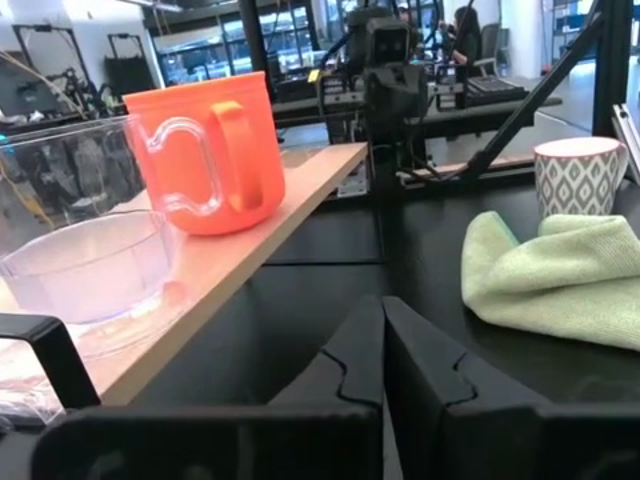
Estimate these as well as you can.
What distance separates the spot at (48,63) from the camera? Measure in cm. It's about 426.1cm away.
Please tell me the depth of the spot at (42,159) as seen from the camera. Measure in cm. Around 15.7cm.
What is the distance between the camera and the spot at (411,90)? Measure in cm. I'd estimate 47.8cm.
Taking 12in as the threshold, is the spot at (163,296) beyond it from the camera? no
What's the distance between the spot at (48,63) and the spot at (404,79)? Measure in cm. That's roughly 487.7cm.
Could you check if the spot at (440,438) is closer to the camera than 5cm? no
